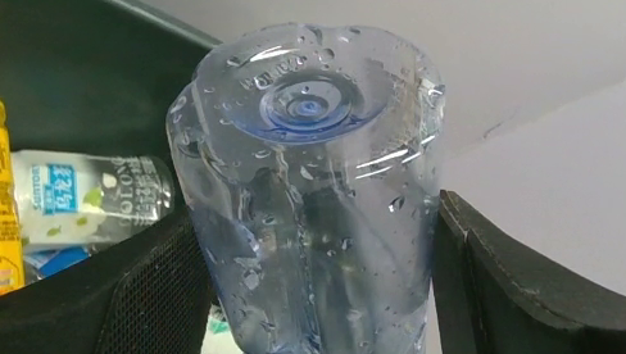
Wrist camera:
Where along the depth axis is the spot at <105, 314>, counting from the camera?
8 centimetres.
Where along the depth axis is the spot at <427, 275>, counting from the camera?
15 centimetres.
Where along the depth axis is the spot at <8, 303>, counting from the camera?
8 centimetres.
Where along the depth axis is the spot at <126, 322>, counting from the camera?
9 centimetres.
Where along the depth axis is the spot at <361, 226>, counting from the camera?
12 centimetres.
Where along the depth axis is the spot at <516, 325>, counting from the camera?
7 centimetres.
